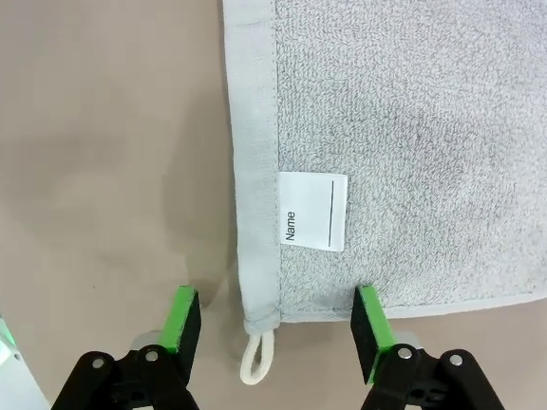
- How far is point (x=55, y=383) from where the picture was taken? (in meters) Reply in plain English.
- 0.19m.
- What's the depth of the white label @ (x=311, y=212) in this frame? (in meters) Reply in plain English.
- The white label @ (x=311, y=212) sits about 0.14m away.
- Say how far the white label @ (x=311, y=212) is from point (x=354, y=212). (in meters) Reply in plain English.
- I'd say 0.02m.
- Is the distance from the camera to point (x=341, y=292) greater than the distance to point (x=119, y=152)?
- Yes
